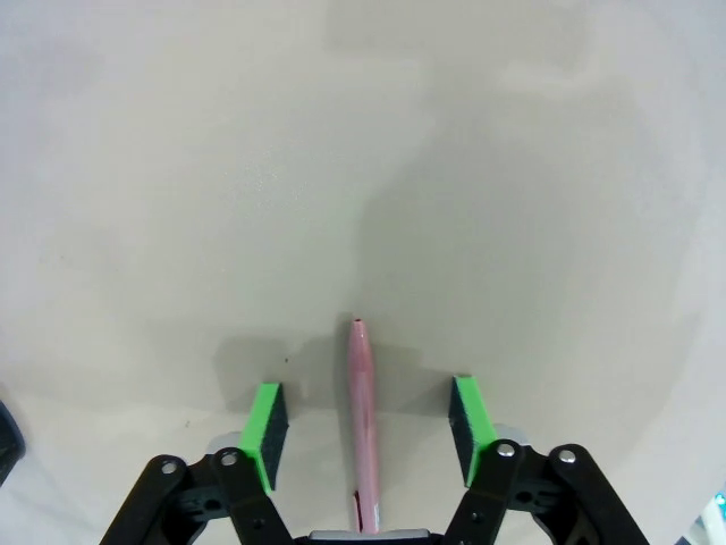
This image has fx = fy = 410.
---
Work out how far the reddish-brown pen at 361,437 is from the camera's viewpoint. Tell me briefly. 157 millimetres or so.
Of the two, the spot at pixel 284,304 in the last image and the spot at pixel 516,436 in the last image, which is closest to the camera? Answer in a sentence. Pretty sure it's the spot at pixel 516,436 in the last image.
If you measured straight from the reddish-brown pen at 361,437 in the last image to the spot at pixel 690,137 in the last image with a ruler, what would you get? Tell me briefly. Best guess: 174 millimetres.
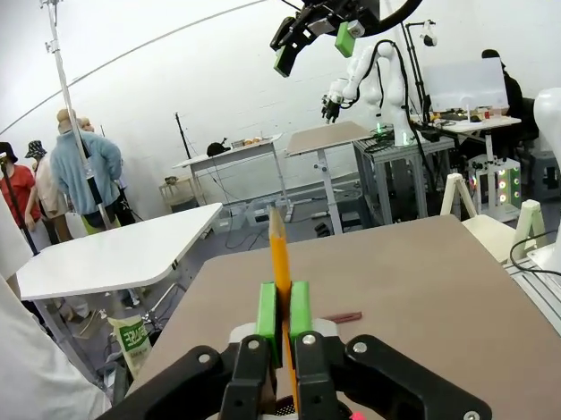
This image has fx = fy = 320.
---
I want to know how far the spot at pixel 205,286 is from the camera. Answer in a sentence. The spot at pixel 205,286 sits about 656 millimetres away.
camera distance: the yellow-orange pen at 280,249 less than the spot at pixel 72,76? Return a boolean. true
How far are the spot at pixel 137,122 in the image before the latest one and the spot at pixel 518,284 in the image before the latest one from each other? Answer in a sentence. I'd say 137 millimetres.
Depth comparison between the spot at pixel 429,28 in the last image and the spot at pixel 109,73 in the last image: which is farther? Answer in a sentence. The spot at pixel 109,73 in the last image is further away.
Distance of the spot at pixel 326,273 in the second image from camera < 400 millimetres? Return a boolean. false
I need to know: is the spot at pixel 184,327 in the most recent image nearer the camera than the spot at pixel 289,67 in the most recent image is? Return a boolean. false
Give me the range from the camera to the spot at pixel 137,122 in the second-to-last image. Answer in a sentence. Its depth is about 110 millimetres.
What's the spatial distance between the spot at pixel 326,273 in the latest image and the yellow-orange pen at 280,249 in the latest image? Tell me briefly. Around 469 millimetres.
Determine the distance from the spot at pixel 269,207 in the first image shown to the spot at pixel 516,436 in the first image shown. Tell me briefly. Straight line: 101 millimetres.
